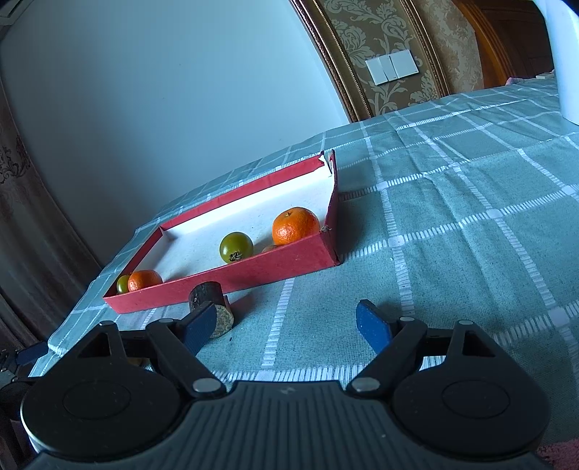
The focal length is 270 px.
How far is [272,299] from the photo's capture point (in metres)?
0.215

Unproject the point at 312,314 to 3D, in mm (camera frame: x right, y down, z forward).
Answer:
(18, 51, 183)

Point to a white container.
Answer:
(564, 60)

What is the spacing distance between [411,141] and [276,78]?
61.0 cm

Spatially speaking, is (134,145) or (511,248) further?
(134,145)

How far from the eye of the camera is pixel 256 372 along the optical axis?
16.1cm

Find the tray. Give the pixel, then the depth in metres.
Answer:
(289, 268), 0.220 metres

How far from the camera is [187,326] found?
102 millimetres

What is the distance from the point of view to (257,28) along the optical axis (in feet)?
2.244

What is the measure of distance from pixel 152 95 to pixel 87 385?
3.300ft

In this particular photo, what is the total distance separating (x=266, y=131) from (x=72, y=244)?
3.235 feet

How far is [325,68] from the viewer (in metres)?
0.698

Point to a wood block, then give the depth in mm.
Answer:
(224, 320), 203 mm

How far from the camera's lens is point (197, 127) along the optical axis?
2.766ft

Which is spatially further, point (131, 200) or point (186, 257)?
point (131, 200)

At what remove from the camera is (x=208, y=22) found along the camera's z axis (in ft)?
2.169

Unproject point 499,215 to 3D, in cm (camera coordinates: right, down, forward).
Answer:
(16.9, -2.0, 16.5)

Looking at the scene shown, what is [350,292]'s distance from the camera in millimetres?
183

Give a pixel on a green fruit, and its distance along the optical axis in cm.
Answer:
(236, 248), 26.5 cm

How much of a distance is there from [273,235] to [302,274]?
0.046 m

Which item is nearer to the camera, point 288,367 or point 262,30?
point 288,367
